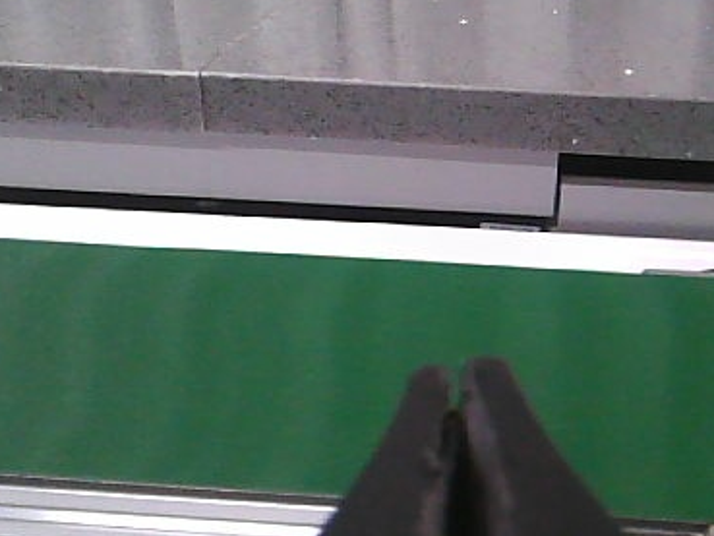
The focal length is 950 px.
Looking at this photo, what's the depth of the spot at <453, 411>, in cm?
10.0
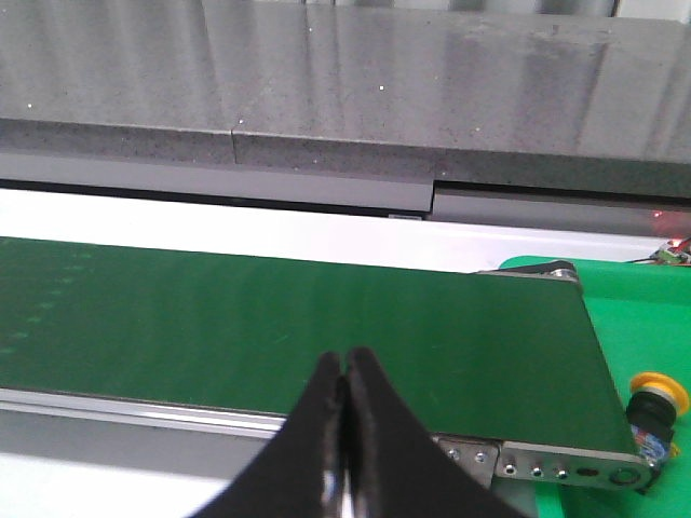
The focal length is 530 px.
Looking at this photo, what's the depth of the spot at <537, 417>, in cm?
31.2
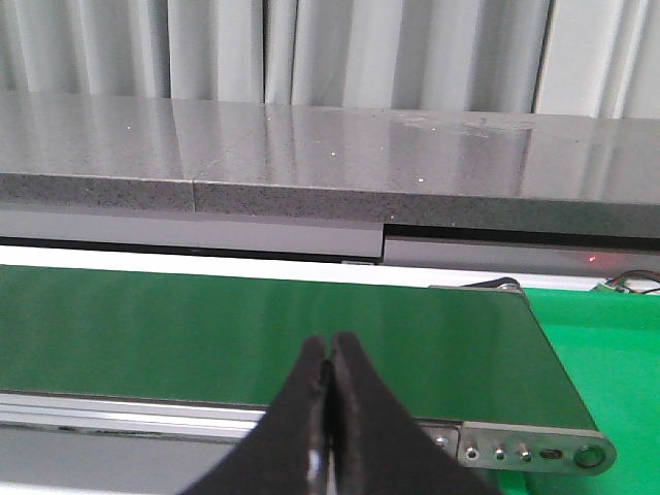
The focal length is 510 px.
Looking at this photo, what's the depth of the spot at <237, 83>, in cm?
114.0
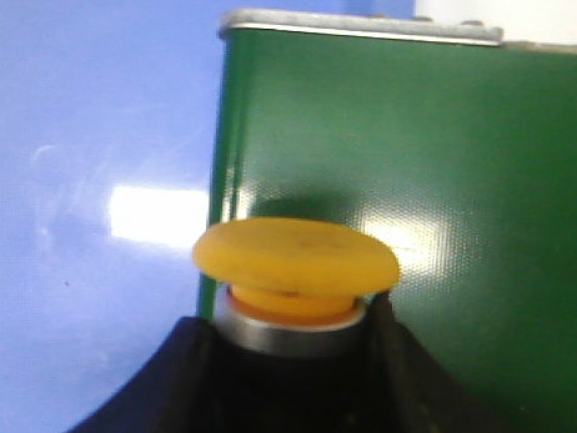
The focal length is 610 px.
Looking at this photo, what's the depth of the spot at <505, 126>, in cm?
17.0
